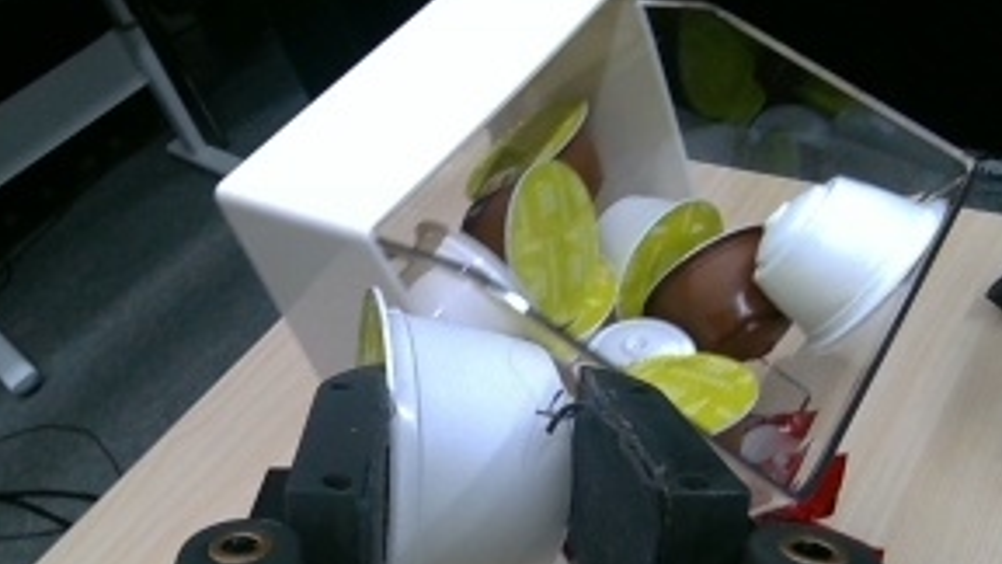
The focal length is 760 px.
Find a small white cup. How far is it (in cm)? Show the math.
Pixel: (847, 235)
Opposite edges: (800, 197), (891, 288)
Size in the image = √((891 − 800)² + (288 − 197)²) = 129 px
Real size ≈ 3.6 cm
Depth = focal length × real size / size in the image = 760 × 3.6 / 129 = 21.2 cm
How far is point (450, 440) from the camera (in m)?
0.098
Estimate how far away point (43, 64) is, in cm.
200.7
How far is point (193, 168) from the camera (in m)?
2.166
